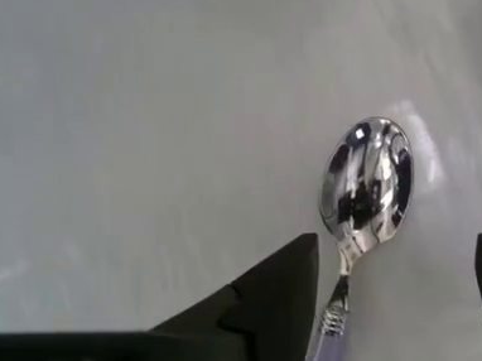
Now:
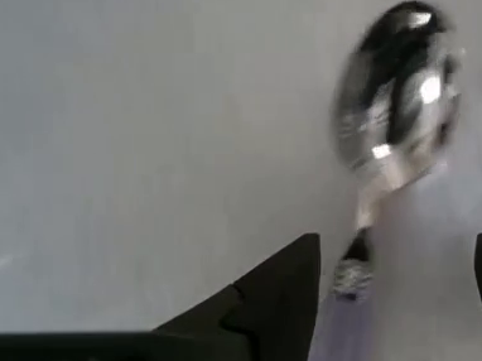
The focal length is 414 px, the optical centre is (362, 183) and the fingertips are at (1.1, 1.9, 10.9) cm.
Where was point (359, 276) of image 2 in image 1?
[340, 317]
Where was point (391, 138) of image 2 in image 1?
[362, 220]
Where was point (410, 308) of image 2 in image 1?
[383, 340]
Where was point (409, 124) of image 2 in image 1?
[375, 211]
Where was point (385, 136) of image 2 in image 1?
[358, 219]
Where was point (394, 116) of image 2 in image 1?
[364, 201]
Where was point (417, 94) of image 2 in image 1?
[381, 185]
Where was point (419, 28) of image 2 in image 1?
[384, 137]
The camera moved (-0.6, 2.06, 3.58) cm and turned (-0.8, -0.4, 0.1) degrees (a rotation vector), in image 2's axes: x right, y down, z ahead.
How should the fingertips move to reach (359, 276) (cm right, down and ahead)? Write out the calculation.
Same point in image 1: (340, 317)
Lens distortion: small
Corrected for the turn = (340, 317) rotated by (0.8, 0.4, -0.1) degrees = (343, 311)
Parallax in y = 311 - 276 = 35 px
Pixels from centre = 311 - 183 = 128 px
Depth = (focal length × move down - pixels from centre × move ahead) / parallax = (414 × 2.06 - 128 × 3.58) / 35 = (852.84 - 458.24) / 35 = 394.6 / 35 = 11.3 cm
Right of the camera = (x - centre x) × depth / focal length = (359 - 362) × 11.3 / 414 = -0.1 cm
Down from the camera = (y - centre y) × depth / focal length = (276 - 183) × 11.3 / 414 = 2.5 cm
Offset = (right, down, depth) - fingertips = (-0.1, 2.5, 11.3) - (1.1, 1.9, 10.9) = (-1.2, 0.6, 0.4) cm
Is that point where the fingertips would close? yes
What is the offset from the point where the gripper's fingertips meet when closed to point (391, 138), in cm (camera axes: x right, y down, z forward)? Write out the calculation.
Same point in image 1: (362, 220)
Lens distortion: small
Corrected for the turn = (362, 220) rotated by (0.8, 0.4, -0.1) degrees = (365, 214)
Parallax in y = 214 - 138 = 76 px
Pixels from centre = 214 - 183 = 31 px
Depth = (focal length × move down - pixels from centre × move ahead) / parallax = (414 × 2.06 - 31 × 3.58) / 76 = (852.84 - 110.98) / 76 = 741.86 / 76 = 9.8 cm
Right of the camera = (x - centre x) × depth / focal length = (391 - 362) × 9.8 / 414 = 0.7 cm
Down from the camera = (y - centre y) × depth / focal length = (138 - 183) × 9.8 / 414 = -1.1 cm
Offset = (right, down, depth) - fingertips = (0.7, -1.1, 9.8) - (1.1, 1.9, 10.9) = (-0.4, -3.0, -1.1) cm
Is that point where the fingertips would close? no
